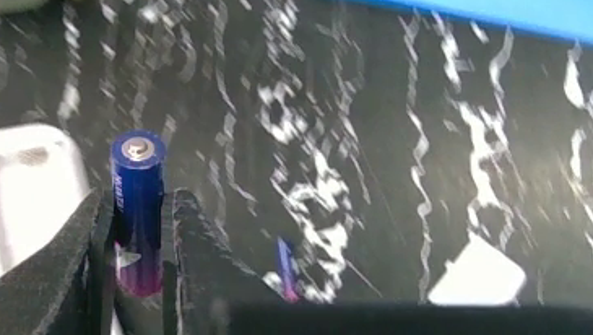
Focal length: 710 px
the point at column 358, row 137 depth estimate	0.49 meters
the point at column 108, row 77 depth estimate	0.56 meters
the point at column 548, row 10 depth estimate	0.45 meters
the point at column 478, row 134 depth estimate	0.46 meters
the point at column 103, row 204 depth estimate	0.13 meters
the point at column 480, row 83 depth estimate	0.47 meters
